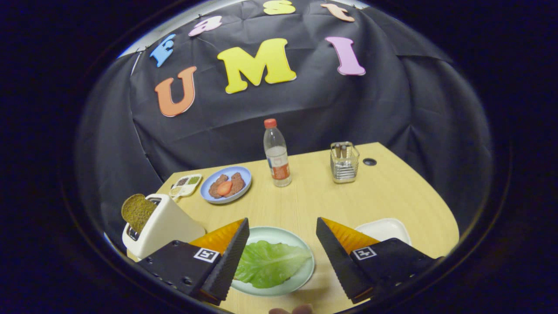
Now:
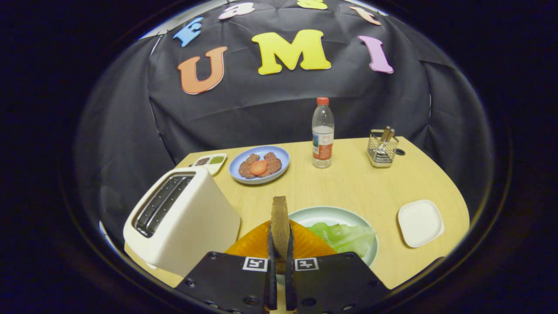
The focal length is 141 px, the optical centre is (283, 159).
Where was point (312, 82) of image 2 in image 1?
[278, 96]
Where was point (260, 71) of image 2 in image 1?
[227, 90]
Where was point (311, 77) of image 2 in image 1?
[277, 91]
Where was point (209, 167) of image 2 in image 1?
[186, 187]
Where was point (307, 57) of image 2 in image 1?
[271, 70]
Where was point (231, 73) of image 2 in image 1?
[202, 94]
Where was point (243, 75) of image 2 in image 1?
[212, 95]
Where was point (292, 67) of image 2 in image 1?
[257, 82]
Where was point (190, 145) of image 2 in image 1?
[173, 165]
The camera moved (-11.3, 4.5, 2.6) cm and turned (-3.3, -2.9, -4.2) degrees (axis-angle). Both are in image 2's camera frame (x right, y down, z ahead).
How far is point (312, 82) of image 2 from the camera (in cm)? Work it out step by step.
In image 1: (278, 96)
Lens distortion: too large to triangulate
Depth ≈ 57.7 cm
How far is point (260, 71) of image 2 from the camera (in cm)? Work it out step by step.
In image 1: (227, 90)
Lens distortion: too large to triangulate
Depth ≈ 55.7 cm
